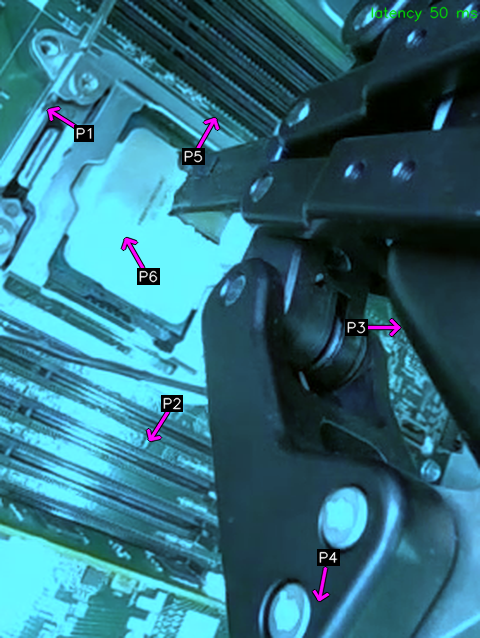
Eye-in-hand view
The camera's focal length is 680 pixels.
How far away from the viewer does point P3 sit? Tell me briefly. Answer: 23.9 cm, roughly.
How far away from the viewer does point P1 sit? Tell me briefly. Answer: Looks like 16.9 cm.
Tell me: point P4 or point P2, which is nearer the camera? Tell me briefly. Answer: It looks like point P4 is nearer.
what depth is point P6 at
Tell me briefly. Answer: About 17.8 cm from the camera.
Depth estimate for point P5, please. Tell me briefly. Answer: Estimated at 19.8 cm.
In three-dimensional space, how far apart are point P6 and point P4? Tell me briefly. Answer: I'd say 12.5 cm.
